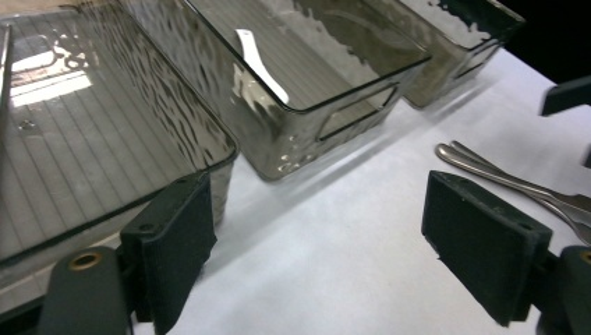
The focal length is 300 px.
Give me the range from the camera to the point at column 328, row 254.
20.5 cm
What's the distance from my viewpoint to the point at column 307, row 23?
32.8 cm
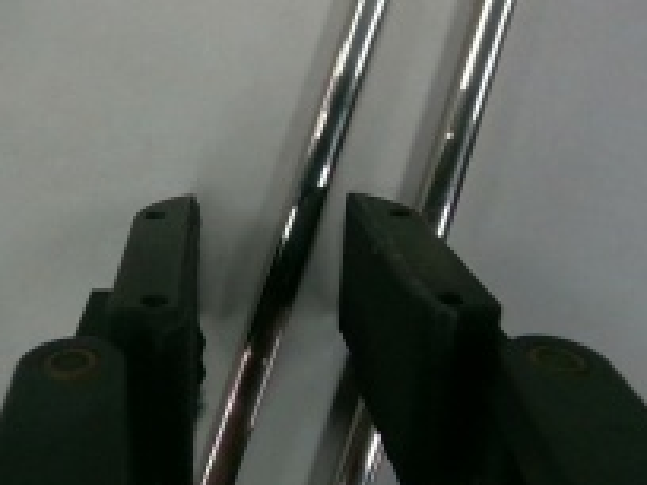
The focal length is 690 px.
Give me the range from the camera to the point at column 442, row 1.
11.1 cm
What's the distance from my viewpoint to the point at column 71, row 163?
10.7 cm
